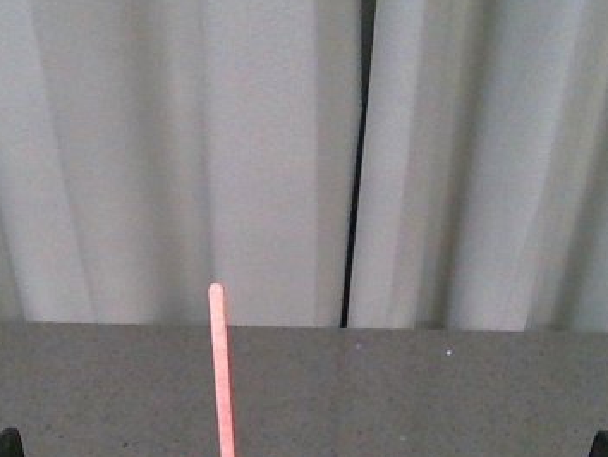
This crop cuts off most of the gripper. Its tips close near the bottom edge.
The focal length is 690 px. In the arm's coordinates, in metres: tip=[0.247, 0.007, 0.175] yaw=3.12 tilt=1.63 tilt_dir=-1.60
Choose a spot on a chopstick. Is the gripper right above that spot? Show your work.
Chopstick: pixel (225, 442)
Going straight down, the gripper lands: below the image
Gap right in the image ≈ -0.017 m
Gap up in the image ≈ 0.167 m
Image right, in the arm's axes = (cos(yaw), sin(yaw)) = (cos(3.12), sin(3.12)) = (-1.000, 0.022)
Image up, in the arm's axes = (-sin(yaw), cos(yaw)) = (-0.022, -1.000)
Move = gap right · image right + gap up · image up = -0.017 · (-1.000, 0.022) + 0.167 · (-0.022, -1.000) = (0.013, -0.167) m
New position = tip + move = (0.247, 0.007) + (0.013, -0.167) = (0.260, -0.160) m
Length of the move = √(0.013² + (-0.167)²) = 0.168 m
Lined up (within 0.02 m)? 0.168 ≥ 0.02, so no
